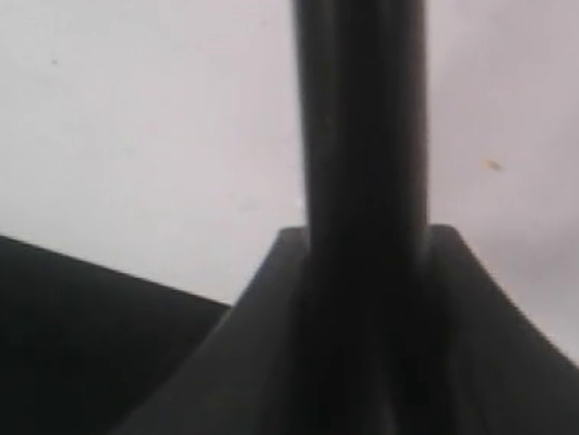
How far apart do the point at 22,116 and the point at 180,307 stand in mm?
56

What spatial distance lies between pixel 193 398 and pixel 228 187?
77 millimetres

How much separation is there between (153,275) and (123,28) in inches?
2.45

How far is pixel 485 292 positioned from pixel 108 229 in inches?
3.70

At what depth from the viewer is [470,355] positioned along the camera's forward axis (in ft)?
0.267

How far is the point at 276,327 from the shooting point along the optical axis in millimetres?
91

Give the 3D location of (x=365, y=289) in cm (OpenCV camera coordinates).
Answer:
(1.0, 1.0, 10.5)

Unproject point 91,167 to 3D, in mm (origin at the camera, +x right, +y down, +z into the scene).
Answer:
(-39, -10, 153)

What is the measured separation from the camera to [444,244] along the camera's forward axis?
0.108 m

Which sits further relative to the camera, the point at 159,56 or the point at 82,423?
the point at 82,423

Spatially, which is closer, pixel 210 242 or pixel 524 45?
pixel 524 45

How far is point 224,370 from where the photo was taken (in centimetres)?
8.3

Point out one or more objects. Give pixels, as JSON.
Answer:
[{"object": "knife", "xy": [356, 20]}]

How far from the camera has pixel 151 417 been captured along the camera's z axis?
0.246ft

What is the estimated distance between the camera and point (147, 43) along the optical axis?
5.17 inches

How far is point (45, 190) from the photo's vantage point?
0.160 m

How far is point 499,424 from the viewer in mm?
69

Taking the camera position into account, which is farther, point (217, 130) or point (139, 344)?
point (139, 344)
